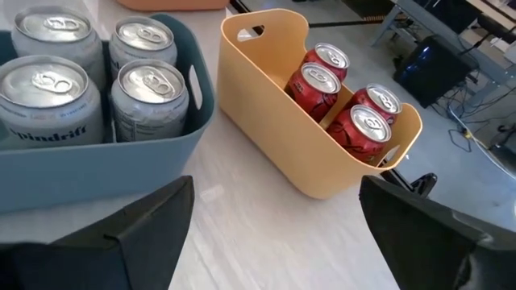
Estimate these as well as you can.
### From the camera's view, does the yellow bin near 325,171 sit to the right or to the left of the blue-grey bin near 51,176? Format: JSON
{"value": "right"}

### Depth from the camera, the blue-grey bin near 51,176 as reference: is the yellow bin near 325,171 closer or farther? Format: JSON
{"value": "farther"}

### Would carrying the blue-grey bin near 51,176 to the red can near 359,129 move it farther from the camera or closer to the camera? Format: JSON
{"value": "farther"}

